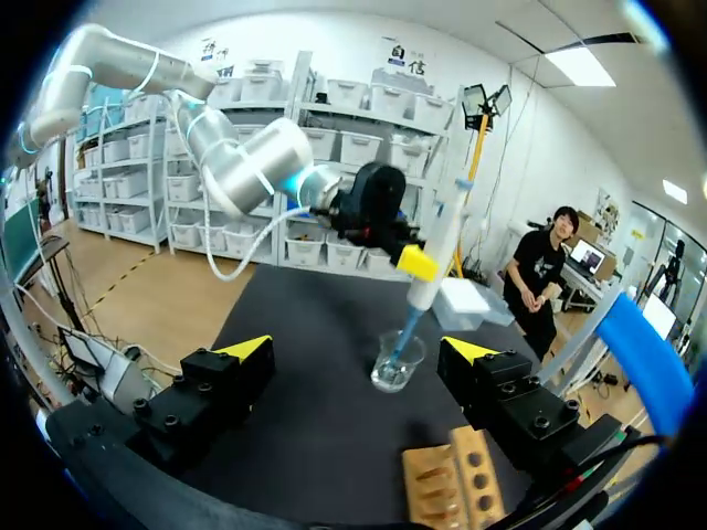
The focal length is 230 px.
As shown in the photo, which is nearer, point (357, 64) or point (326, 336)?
point (326, 336)

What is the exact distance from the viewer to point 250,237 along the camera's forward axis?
172.6cm

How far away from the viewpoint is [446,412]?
11.32 inches

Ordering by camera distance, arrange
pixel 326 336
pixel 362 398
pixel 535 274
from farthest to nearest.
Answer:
pixel 535 274 → pixel 326 336 → pixel 362 398

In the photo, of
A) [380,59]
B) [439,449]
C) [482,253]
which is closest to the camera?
[439,449]

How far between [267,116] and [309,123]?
0.421 meters

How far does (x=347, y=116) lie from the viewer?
5.621 feet

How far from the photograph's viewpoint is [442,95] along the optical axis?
174.1cm

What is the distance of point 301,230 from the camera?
6.657ft

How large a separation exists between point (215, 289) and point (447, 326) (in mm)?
1662

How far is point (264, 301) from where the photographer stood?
456 millimetres

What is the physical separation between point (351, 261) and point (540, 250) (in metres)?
1.446

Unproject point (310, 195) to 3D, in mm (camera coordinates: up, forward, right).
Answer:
(100, 361, -76)

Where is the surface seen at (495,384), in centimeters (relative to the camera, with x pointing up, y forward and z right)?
(-4.3, 6.0, 4.6)

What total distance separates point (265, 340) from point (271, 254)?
192.2cm

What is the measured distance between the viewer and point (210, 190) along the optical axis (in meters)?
0.283

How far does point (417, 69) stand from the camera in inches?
63.91

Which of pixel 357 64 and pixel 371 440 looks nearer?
pixel 371 440

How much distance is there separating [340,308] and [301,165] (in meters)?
0.300

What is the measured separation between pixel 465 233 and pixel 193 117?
2.519 metres

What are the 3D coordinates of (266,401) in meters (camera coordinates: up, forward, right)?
(-0.201, 0.265, -0.128)

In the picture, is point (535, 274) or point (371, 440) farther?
point (535, 274)

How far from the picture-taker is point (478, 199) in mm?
2177
